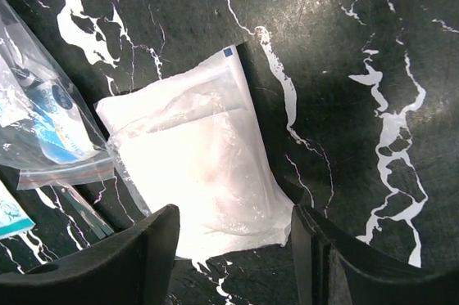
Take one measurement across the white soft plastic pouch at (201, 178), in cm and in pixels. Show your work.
Actual span: about 10.6 cm
Edge pixels: (165, 79), (228, 252)
Span in pixels = sqrt((228 - 165)^2 + (252 - 79)^2) = 184 px
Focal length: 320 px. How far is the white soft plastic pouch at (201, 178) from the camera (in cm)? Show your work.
Depth = focal length * actual span / span in pixels = 320 * 10.6 / 184 = 18.4 cm
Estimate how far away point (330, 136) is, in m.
0.157
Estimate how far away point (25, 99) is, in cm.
17.1
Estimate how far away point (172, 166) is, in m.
0.172
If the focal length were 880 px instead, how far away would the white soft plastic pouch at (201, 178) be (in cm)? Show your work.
Depth = focal length * actual span / span in pixels = 880 * 10.6 / 184 = 50.7 cm
